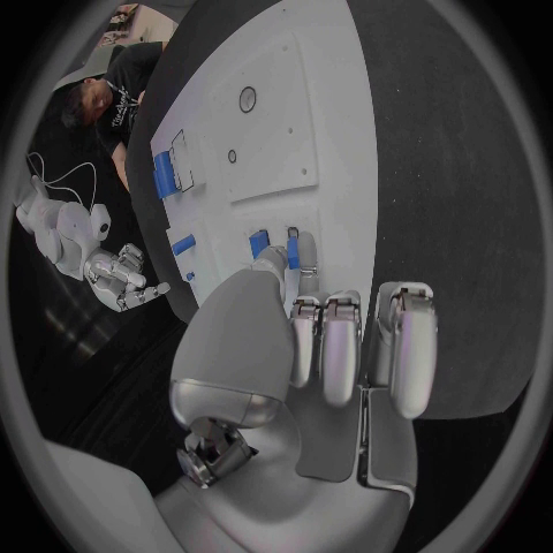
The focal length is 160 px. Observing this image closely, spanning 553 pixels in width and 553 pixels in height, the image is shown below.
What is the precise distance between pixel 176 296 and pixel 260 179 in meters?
0.501

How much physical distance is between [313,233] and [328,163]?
0.175ft

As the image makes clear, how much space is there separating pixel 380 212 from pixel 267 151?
11.3cm

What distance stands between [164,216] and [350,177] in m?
0.387

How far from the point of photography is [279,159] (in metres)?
0.129

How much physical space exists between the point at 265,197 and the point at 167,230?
26.1cm

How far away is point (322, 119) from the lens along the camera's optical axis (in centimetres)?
10.3

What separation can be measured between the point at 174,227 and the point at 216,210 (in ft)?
0.436

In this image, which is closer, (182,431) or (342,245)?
(342,245)

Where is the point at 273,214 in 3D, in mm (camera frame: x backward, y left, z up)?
(-156, 7, 50)

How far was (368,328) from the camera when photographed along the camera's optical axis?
0.165 meters

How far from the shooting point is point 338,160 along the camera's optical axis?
0.371ft

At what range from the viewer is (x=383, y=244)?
0.413 feet

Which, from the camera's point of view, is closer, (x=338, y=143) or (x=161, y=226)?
(x=338, y=143)

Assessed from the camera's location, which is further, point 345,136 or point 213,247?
point 213,247

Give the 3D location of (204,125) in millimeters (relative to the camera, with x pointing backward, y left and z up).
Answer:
(-155, 100, 160)

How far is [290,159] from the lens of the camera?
0.407 feet

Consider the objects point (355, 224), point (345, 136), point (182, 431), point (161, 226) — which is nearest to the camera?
point (345, 136)

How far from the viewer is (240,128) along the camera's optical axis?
0.430 feet

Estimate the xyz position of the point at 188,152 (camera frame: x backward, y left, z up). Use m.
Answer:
(-0.163, 0.123, 0.132)

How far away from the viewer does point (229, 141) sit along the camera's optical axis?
14.3 centimetres

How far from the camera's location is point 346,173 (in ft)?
0.375

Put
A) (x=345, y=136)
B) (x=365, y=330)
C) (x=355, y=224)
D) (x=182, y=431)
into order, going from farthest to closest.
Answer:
1. (x=182, y=431)
2. (x=365, y=330)
3. (x=355, y=224)
4. (x=345, y=136)
